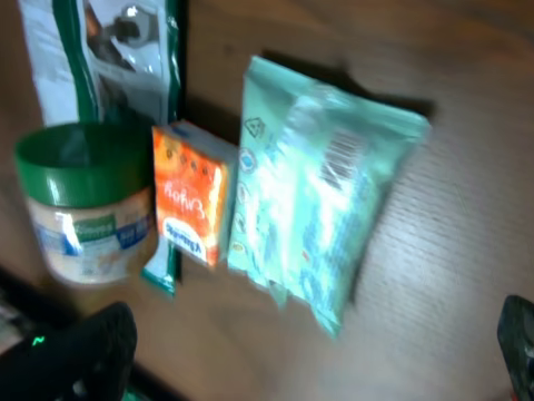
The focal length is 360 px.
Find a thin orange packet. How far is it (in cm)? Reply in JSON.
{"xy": [194, 156], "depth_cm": 18.7}
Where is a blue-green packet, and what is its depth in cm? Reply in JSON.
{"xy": [327, 144], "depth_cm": 15.5}
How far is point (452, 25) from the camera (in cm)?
13.4
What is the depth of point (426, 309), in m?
0.191
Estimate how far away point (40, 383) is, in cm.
6.4
